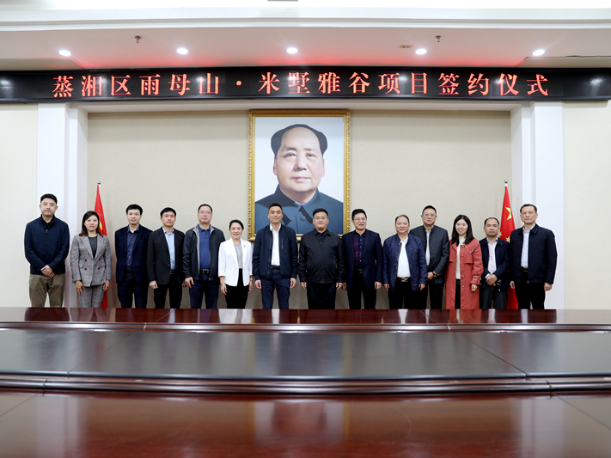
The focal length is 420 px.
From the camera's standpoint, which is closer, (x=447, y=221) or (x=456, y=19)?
(x=456, y=19)

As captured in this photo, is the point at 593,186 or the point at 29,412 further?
the point at 593,186

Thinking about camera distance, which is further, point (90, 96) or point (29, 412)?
point (90, 96)

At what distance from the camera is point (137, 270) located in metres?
4.38

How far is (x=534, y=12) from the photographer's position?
12.4 ft

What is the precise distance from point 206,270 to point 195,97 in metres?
1.87

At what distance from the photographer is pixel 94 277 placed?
4242mm

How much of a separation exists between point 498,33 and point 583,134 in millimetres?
1716

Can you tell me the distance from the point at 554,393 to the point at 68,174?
506cm

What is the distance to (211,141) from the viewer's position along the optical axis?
497 cm

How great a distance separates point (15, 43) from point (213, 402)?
452 centimetres

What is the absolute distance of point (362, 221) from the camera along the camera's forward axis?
14.3 feet

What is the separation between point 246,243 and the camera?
4.29 m

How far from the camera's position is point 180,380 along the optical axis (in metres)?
1.05

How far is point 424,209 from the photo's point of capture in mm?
4652

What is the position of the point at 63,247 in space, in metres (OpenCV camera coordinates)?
(-2.52, 0.20, 4.33)

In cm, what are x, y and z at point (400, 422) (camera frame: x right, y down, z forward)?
(19, 40, 89)

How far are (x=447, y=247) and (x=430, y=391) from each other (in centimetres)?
353

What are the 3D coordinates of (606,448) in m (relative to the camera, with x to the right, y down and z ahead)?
(0.54, 0.39, 0.78)

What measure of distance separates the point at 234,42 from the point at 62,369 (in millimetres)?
3629

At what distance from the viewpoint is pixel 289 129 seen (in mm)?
4906

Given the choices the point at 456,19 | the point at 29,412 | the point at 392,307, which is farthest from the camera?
the point at 392,307

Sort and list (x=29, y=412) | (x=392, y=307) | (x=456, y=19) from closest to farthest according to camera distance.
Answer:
(x=29, y=412), (x=456, y=19), (x=392, y=307)
